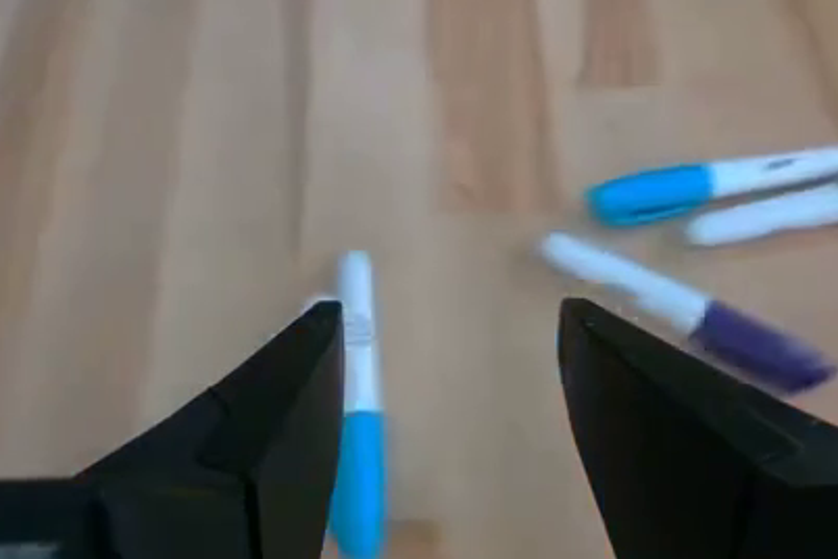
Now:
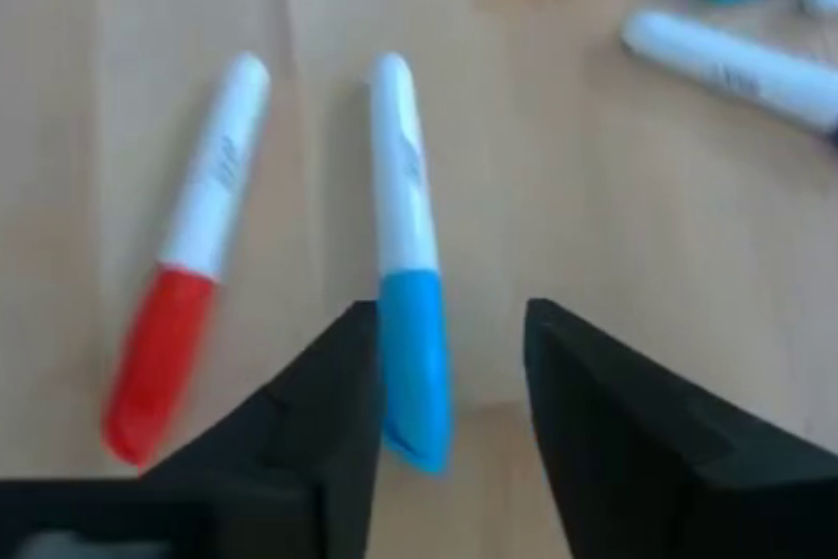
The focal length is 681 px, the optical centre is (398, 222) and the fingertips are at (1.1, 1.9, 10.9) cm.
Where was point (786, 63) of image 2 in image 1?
[658, 281]
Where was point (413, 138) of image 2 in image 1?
[367, 313]
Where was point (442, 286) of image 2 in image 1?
[385, 424]
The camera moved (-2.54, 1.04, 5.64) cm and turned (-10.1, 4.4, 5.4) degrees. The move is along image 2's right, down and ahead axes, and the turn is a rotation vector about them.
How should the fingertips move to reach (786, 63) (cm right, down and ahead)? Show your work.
Same point in image 1: (658, 281)
Lens distortion: small
Without the rotation = (658, 281) rotated by (10.1, -4.4, -5.4) degrees = (599, 139)
Parallax in x = 599 - 786 = -187 px
Pixels from centre = 599 - 398 = 201 px
Depth = (focal length * move right - pixels from centre * move ahead) / parallax = (681 * (-2.54) - 201 * 5.64) / (-187) = (-1729.74 - 1133.64) / (-187) = -2863.38 / (-187) = 15.3 cm
Right of the camera = (x - centre x) * depth / focal length = (786 - 398) * 15.3 / 681 = 8.7 cm
Down from the camera = (y - centre y) * depth / focal length = (63 - 222) * 15.3 / 681 = -3.6 cm
From the fingertips = (right, down, depth) - fingertips = (8.7, -3.6, 15.3) - (1.1, 1.9, 10.9) = (7.6, -5.5, 4.4) cm
Between the fingers? no
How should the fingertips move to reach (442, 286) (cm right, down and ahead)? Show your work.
Same point in image 1: (385, 424)
Lens distortion: small
Without the rotation = (385, 424) rotated by (10.1, -4.4, -5.4) degrees = (347, 302)
Parallax in x = 347 - 442 = -95 px
Pixels from centre = 347 - 398 = -51 px
Depth = (focal length * move right - pixels from centre * move ahead) / parallax = (681 * (-2.54) - (-51) * 5.64) / (-95) = (-1729.74 - (-287.64)) / (-95) = -1442.1 / (-95) = 15.2 cm
Right of the camera = (x - centre x) * depth / focal length = (442 - 398) * 15.2 / 681 = 1.0 cm
Down from the camera = (y - centre y) * depth / focal length = (286 - 222) * 15.2 / 681 = 1.4 cm
From the fingertips = (right, down, depth) - fingertips = (1.0, 1.4, 15.2) - (1.1, 1.9, 10.9) = (-0.1, -0.5, 4.3) cm
Between the fingers? no
